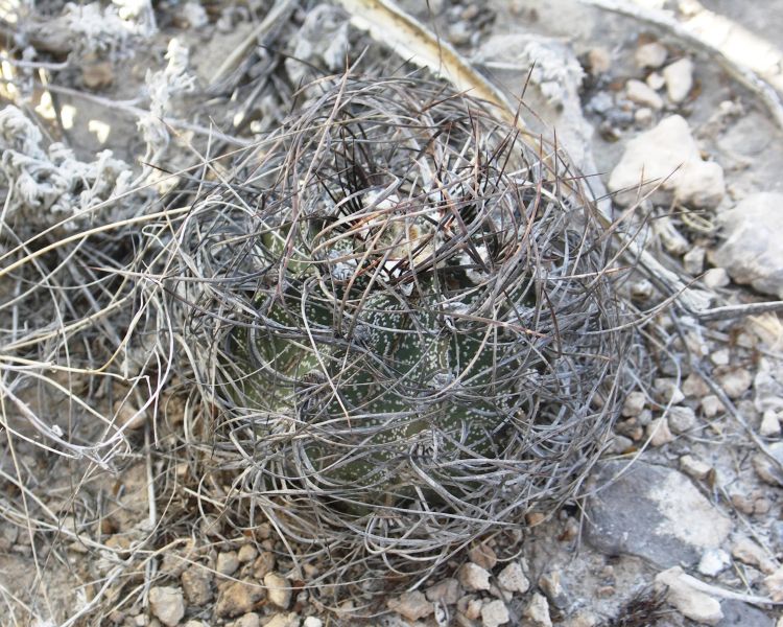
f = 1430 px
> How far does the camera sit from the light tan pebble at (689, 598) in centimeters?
44.5 centimeters
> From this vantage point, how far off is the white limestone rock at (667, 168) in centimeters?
51.8 centimeters
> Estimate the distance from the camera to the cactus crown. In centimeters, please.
43.6 centimeters
